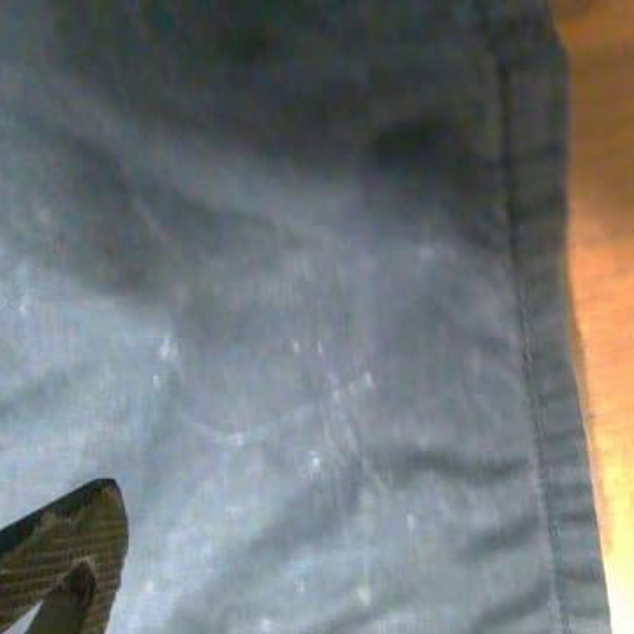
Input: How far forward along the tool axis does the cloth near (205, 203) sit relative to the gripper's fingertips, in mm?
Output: 39 millimetres more.
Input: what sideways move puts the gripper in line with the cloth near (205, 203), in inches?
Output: Roughly 1.5 inches left.
